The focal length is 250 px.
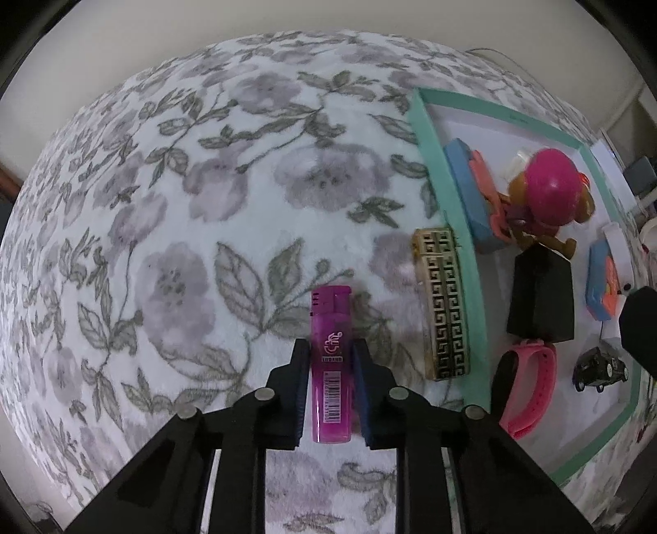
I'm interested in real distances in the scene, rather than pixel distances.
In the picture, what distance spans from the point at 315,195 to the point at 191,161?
10.9 centimetres

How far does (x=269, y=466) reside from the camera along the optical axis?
0.110 m

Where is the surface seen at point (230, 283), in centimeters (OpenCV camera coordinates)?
(-5.5, 0.1, 13.6)

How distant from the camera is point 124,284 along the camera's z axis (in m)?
0.138

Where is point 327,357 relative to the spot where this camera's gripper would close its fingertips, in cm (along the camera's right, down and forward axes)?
(0.0, 0.1, -1.5)

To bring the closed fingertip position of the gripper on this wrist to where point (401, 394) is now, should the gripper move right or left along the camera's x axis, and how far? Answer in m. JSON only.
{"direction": "right", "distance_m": 0.025}

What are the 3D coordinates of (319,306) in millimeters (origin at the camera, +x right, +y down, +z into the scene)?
(-4, 12, 119)

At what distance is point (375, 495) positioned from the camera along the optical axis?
10.4 centimetres

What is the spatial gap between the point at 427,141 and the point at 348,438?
0.598 ft

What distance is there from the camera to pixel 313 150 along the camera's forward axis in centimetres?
15.7

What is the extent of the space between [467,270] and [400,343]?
0.168 ft

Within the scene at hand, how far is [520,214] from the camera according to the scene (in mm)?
103

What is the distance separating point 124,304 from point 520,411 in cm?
27.4

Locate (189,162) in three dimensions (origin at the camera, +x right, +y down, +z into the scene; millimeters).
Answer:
(-109, -95, 161)

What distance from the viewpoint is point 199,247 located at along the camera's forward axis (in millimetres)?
142

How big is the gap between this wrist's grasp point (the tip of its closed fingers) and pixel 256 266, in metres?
0.059

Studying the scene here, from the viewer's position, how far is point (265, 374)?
12.4 centimetres

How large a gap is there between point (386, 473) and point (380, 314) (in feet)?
0.303

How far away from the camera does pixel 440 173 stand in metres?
0.129

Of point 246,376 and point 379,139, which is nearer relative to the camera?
point 246,376

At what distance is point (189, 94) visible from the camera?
189 millimetres

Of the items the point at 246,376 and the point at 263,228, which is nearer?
the point at 246,376

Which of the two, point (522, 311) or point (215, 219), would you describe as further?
point (215, 219)

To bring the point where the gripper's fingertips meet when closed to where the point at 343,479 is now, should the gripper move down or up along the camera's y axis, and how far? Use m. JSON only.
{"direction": "down", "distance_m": 0.074}

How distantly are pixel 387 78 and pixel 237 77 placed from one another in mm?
155
